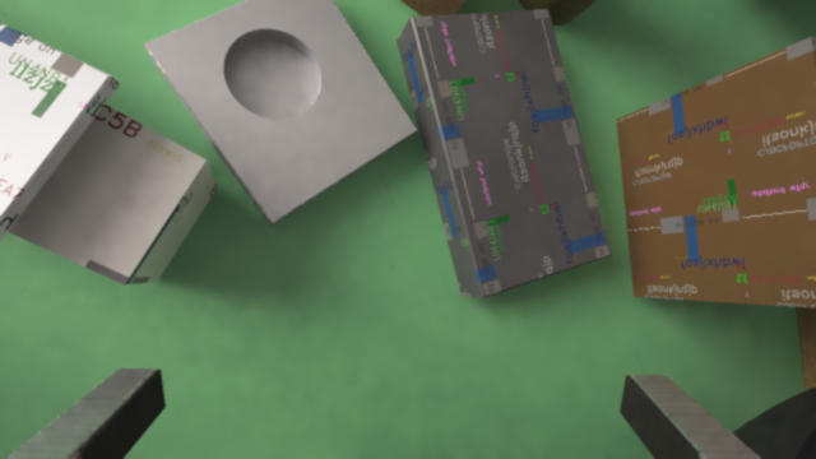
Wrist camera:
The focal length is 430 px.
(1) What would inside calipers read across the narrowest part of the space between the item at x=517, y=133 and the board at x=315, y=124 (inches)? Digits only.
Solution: 0.3
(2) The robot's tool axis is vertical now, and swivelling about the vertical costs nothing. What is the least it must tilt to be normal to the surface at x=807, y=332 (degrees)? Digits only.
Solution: 90
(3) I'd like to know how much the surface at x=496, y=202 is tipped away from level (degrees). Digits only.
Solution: 0
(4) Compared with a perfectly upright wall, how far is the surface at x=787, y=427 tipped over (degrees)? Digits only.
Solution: 23
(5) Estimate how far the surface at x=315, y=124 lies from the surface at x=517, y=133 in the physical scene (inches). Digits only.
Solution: 3.4
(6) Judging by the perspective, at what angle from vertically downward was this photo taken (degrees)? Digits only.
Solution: 20
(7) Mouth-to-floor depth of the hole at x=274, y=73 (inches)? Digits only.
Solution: 0.4
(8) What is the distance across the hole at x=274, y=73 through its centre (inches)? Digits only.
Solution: 1.4
